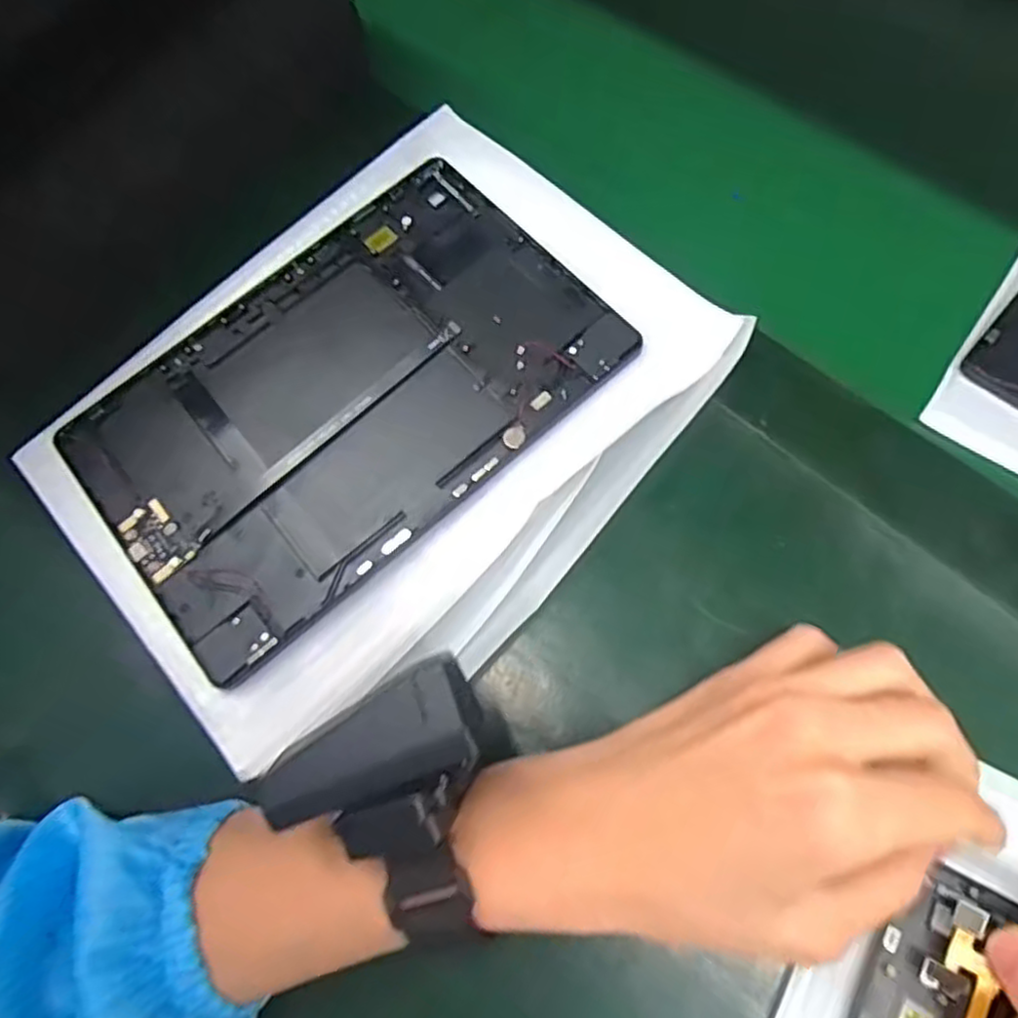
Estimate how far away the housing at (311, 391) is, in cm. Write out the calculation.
Edge pixels: (133, 565), (549, 253)
Actual size ≈ 24.0 cm
Apparent size = √((549 - 133)² + (565 - 253)²) = 520 px
Focal length ≈ 710 px
Distance from the camera = focal length × actual size / apparent size = 710 × 24.0 / 520 = 32.8 cm
